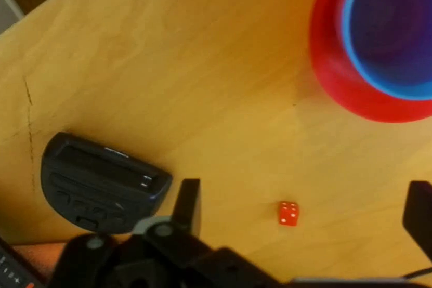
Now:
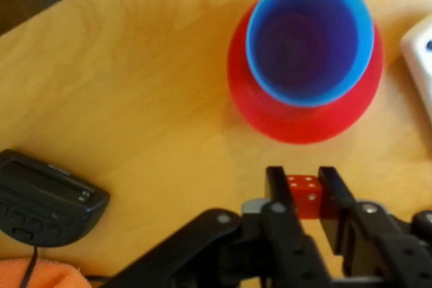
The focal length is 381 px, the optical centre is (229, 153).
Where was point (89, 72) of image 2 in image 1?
[140, 43]
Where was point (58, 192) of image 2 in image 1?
[118, 179]
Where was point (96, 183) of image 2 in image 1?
[157, 164]
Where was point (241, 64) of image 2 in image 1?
[327, 29]
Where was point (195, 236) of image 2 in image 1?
on the gripper
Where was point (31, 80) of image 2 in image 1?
[78, 55]
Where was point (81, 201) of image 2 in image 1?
[144, 188]
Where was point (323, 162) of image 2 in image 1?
[412, 139]
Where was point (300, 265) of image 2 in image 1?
on the gripper
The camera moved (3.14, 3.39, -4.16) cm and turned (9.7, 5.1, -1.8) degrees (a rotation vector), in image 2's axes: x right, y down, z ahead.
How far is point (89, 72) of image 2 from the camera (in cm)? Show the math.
Same point in image 1: (140, 43)
Lens distortion: small
Without the rotation = (140, 43) rotated by (-9.7, -5.1, 1.8) degrees = (110, 105)
Disparity in y = 105 - 72 = 33 px
Pixels from centre = 105 - 153 = -48 px
Depth = (focal length * move down - pixels from centre * move ahead) / disparity = (381 * 3.39 - (-48) * (-4.16)) / 33 = (1291.59 - 199.68) / 33 = 1091.91 / 33 = 33.1 cm
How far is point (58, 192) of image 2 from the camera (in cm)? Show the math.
Same point in image 1: (118, 179)
Lens distortion: small
Without the rotation = (118, 179) rotated by (-9.7, -5.1, 1.8) degrees = (75, 243)
Disparity in y = 243 - 192 = 51 px
Pixels from centre = 243 - 153 = 90 px
Depth = (focal length * move down - pixels from centre * move ahead) / disparity = (381 * 3.39 - 90 * (-4.16)) / 51 = (1291.59 - (-374.4)) / 51 = 1665.99 / 51 = 32.7 cm
